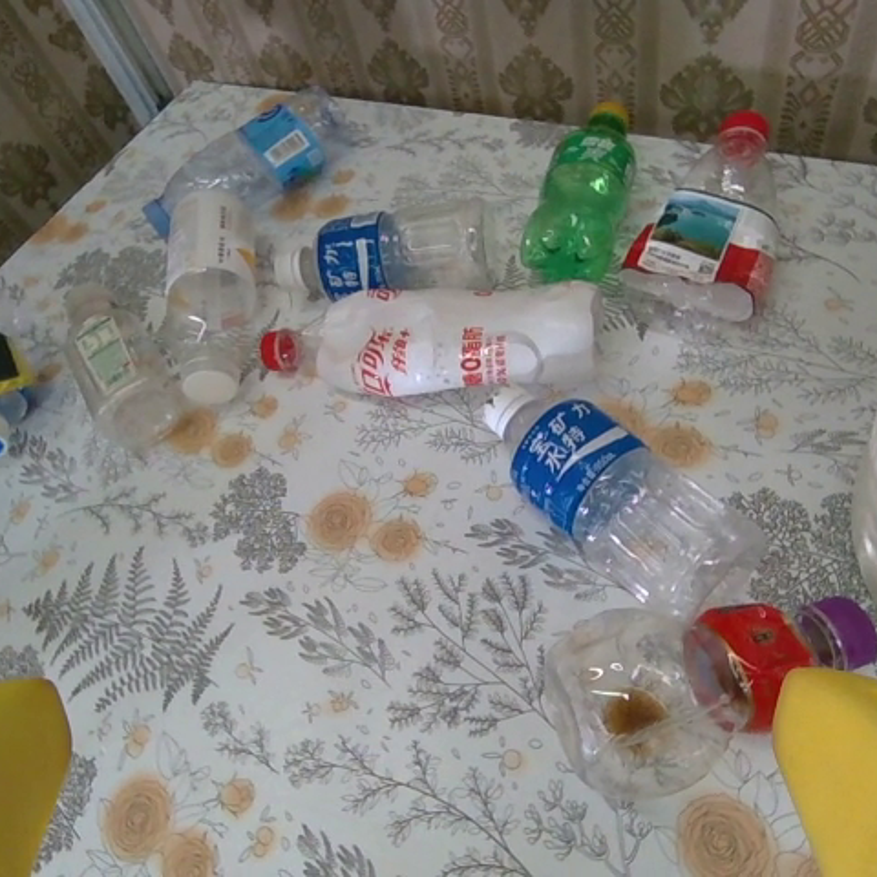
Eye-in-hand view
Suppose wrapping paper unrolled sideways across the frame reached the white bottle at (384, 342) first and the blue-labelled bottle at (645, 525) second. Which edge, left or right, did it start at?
left
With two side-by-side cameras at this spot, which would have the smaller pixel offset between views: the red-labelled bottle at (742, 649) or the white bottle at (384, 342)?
the white bottle
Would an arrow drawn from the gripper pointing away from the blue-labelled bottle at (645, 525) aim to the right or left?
left
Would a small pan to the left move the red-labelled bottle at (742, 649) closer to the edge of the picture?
yes
